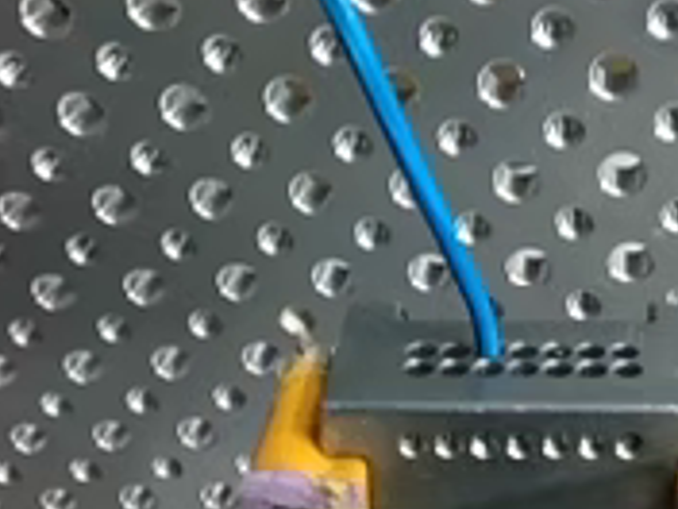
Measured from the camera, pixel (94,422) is 27.2 cm away.
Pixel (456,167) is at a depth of 21.5 cm.
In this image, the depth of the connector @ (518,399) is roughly 11.7 cm.
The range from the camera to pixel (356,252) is 23.1 cm.
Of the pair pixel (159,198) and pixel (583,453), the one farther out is pixel (159,198).
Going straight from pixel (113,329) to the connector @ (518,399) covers 15.6 cm.
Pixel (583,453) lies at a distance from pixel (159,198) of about 13.4 cm.
